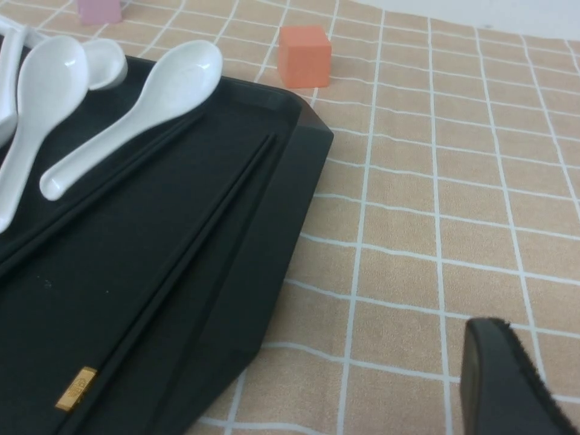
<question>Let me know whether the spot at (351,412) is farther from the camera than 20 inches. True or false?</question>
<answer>False.</answer>
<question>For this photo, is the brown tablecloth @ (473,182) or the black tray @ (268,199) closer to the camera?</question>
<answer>The black tray.</answer>
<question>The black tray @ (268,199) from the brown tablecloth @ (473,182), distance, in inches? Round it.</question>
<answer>6 inches.</answer>
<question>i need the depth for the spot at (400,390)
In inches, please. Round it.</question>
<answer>10 inches.</answer>
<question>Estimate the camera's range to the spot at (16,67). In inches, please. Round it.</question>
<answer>15 inches.</answer>
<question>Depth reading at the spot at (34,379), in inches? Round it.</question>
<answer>10 inches.</answer>
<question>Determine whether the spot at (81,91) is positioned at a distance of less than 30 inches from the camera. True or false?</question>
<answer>True.</answer>
